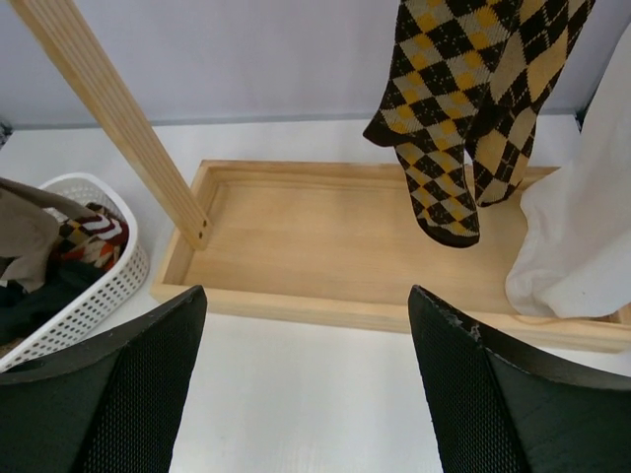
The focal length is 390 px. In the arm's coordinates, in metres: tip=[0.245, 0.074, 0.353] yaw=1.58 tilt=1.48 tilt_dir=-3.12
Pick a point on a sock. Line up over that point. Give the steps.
Sock: at (450, 41)
Spot straight below the gripper: (353, 431)
Gap right in the picture ≈ 0.092 m
Gap up in the picture ≈ 0.179 m
Picture right, in the arm's axes = (cos(yaw), sin(yaw)) = (cos(1.58), sin(1.58)) = (-0.009, 1.000)
Picture up, in the arm's axes = (-sin(yaw), cos(yaw)) = (-1.000, -0.009)
Move = gap right · picture right + gap up · picture up = 0.092 · (-0.009, 1.000) + 0.179 · (-1.000, -0.009) = (-0.180, 0.090) m
New position = tip + move = (0.245, 0.074) + (-0.180, 0.090) = (0.065, 0.164) m
Distance to move = √((-0.180)² + 0.090²) = 0.201 m
Lined up before moving (within 0.02 m)? 0.201 ≥ 0.02, so no
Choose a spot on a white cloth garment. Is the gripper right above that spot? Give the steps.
White cloth garment: at (570, 271)
Spot straight below the gripper: (353, 431)
Gap right in the picture ≈ 0.220 m
Gap up in the picture ≈ 0.113 m
Picture right, in the arm's axes = (cos(yaw), sin(yaw)) = (cos(1.58), sin(1.58)) = (-0.009, 1.000)
Picture up, in the arm's axes = (-sin(yaw), cos(yaw)) = (-1.000, -0.009)
Move = gap right · picture right + gap up · picture up = 0.220 · (-0.009, 1.000) + 0.113 · (-1.000, -0.009) = (-0.115, 0.219) m
New position = tip + move = (0.245, 0.074) + (-0.115, 0.219) = (0.130, 0.293) m
Distance to move = √((-0.115)² + 0.219²) = 0.247 m
Lined up (within 0.02 m)? 0.247 ≥ 0.02, so no
